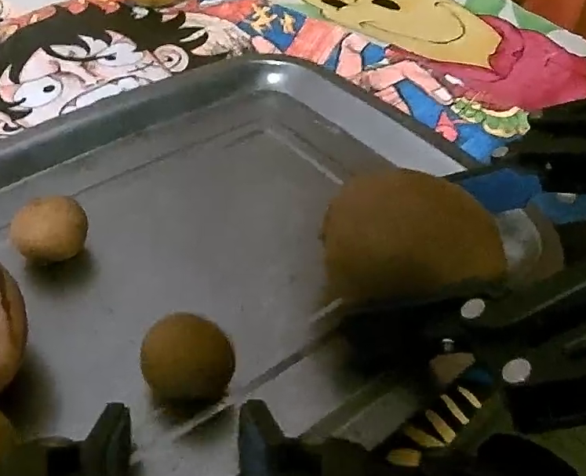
What's the 3D distance the surface at (x=467, y=285) to the surface at (x=438, y=283) (cm)?
2.2 cm.
Can you tell if the surface at (x=143, y=263) is closer to the camera than the surface at (x=438, y=283)?
Nope.
The surface at (x=169, y=230) — depth (cm)?
23.5 cm.
What distance separates the surface at (x=176, y=93) from the surface at (x=425, y=35) (cm)?
21.8 cm.
I want to know how far the surface at (x=425, y=35) is from the camera. (Unit: cm)
41.4 cm.
For this photo, is the surface at (x=176, y=93) or the surface at (x=470, y=190) closer to the camera?
The surface at (x=470, y=190).
How far off is the surface at (x=467, y=285) from whoever took this picture (cm)?
16.2 cm.
What's the as-the-crow-flies distance from the surface at (x=169, y=230) to the surface at (x=470, y=190) (cm)?
12.1 cm.
